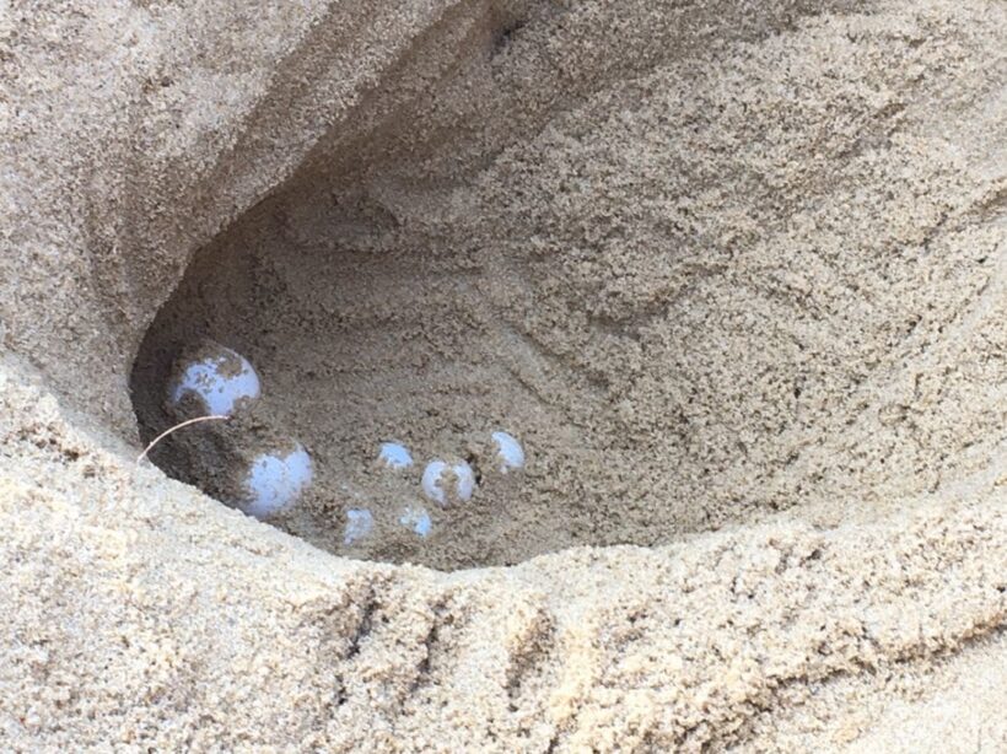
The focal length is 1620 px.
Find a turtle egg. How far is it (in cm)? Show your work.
Pixel: (215, 380)
Edges: (171, 383), (258, 376)
Size in the image = √((258 - 171)² + (383 - 376)²) = 87 px
Real size ≈ 4.3 cm
Distance from the camera = focal length · real size / size in the image = 1620 · 4.3 / 87 = 80.1 cm
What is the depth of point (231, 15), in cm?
71.1
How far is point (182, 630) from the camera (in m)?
0.59
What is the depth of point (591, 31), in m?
0.82
